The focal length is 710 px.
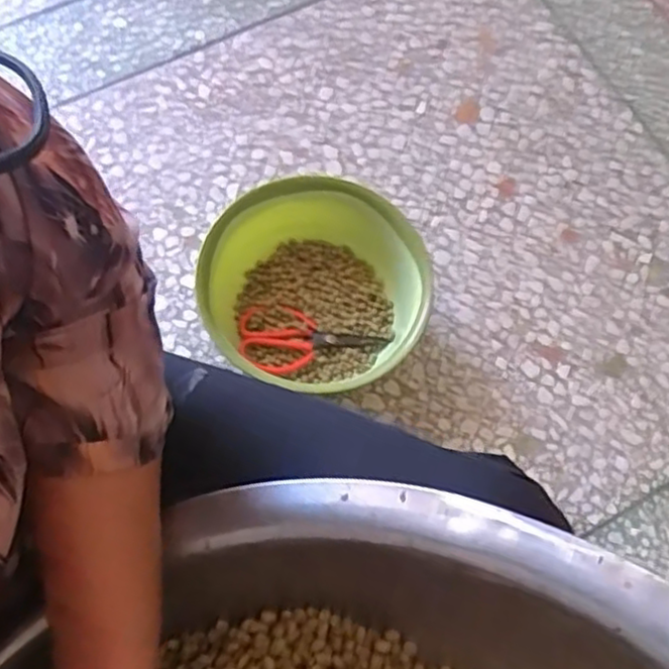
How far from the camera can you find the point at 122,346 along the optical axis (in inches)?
14.45

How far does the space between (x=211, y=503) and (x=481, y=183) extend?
2.435 feet

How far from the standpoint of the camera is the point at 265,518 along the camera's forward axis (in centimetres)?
38.2

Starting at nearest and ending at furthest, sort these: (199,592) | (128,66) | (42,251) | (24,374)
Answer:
(42,251) < (24,374) < (199,592) < (128,66)

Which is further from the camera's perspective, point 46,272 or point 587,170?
point 587,170

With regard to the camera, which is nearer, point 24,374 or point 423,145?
point 24,374

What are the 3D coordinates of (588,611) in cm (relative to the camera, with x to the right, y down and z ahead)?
(11.3, 12.4, 31.4)

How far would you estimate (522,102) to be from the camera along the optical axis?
1.071 m

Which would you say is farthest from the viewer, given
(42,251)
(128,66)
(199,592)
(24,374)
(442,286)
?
(128,66)

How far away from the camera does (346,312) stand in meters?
0.890

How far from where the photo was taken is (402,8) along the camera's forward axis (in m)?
1.113

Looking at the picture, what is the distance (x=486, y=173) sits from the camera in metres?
1.021

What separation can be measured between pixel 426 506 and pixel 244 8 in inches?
36.63

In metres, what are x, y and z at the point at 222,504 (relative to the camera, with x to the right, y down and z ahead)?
(-0.063, 0.095, 0.390)

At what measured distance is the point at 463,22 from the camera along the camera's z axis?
1113 mm

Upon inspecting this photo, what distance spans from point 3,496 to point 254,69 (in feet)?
2.867

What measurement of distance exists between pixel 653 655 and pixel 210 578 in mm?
235

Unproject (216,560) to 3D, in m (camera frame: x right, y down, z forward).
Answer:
(-0.068, 0.130, 0.397)

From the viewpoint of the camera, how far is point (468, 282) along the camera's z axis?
95.1cm

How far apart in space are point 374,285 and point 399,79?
1.151ft

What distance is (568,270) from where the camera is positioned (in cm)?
96.7

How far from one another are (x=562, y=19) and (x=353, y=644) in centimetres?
104.2

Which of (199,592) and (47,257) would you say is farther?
(199,592)
